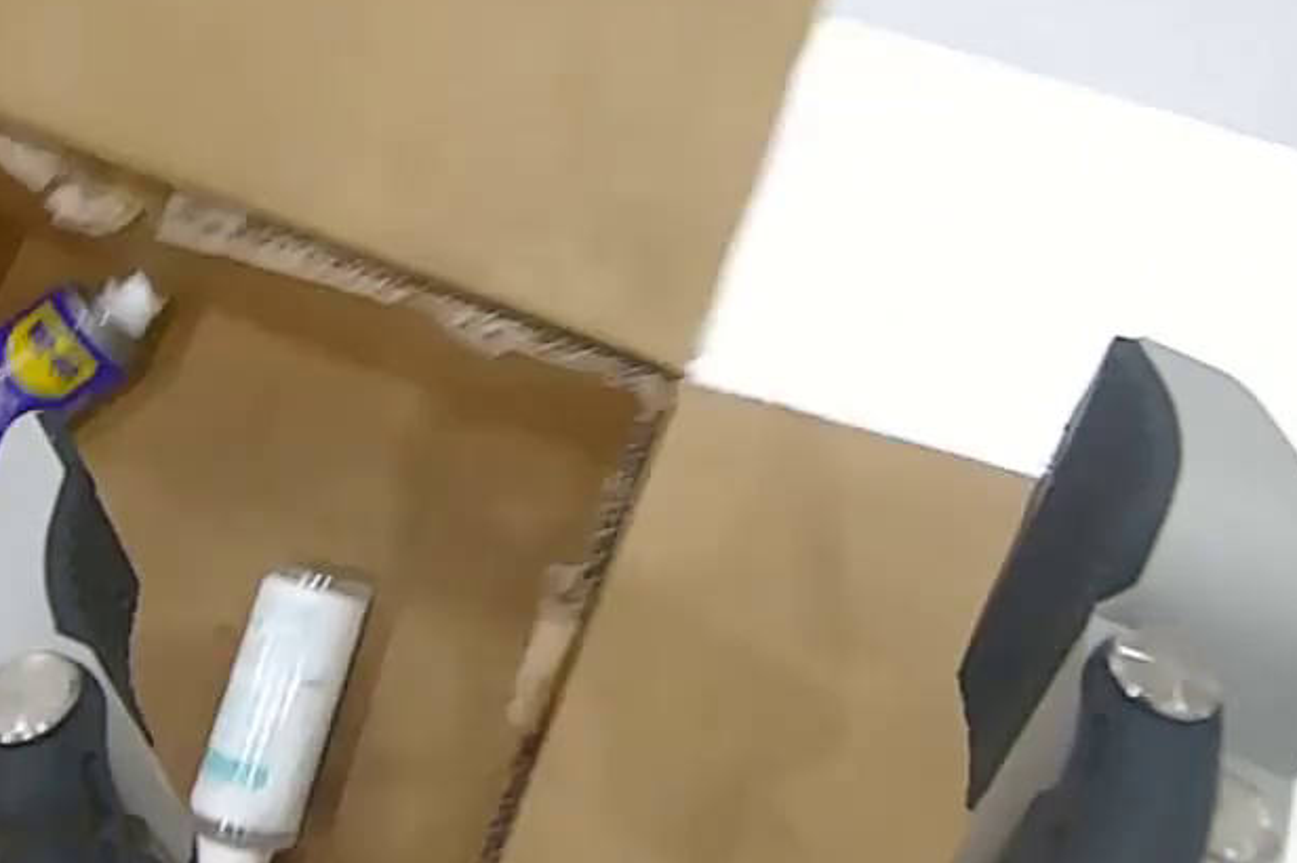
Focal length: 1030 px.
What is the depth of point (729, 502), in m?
0.23
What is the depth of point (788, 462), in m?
0.23
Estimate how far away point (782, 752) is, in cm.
21.1
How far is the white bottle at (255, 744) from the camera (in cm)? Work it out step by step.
Real span ≈ 3.8 cm
Opposite edges: (212, 731), (320, 765)
Span in pixels = √((320 - 212)² + (765 - 731)²) = 113 px
Distance from the camera = focal length × real span / span in pixels = 1030 × 3.8 / 113 = 34.6 cm
